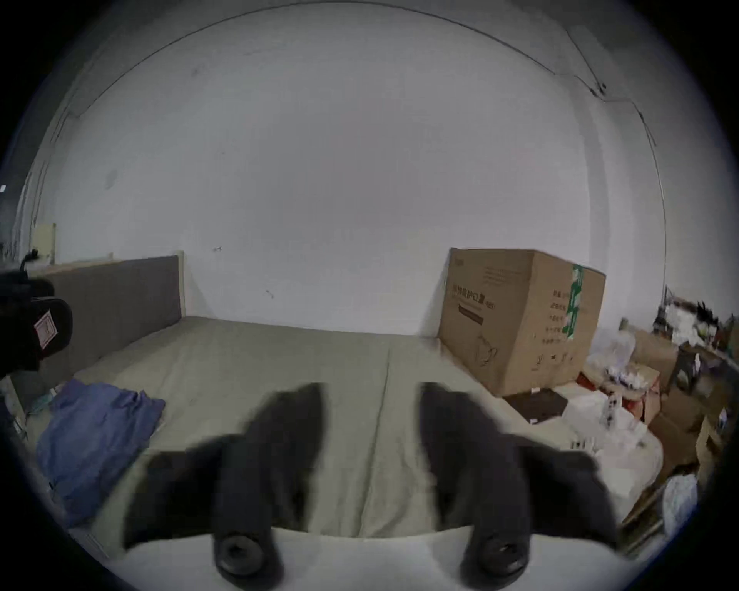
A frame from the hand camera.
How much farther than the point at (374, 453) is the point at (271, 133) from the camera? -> approximately 50 cm
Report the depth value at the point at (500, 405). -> approximately 55 cm
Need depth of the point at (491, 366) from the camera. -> approximately 67 cm
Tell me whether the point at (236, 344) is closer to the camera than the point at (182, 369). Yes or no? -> no
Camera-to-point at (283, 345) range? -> approximately 86 cm
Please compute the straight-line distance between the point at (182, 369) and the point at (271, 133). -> approximately 118 cm
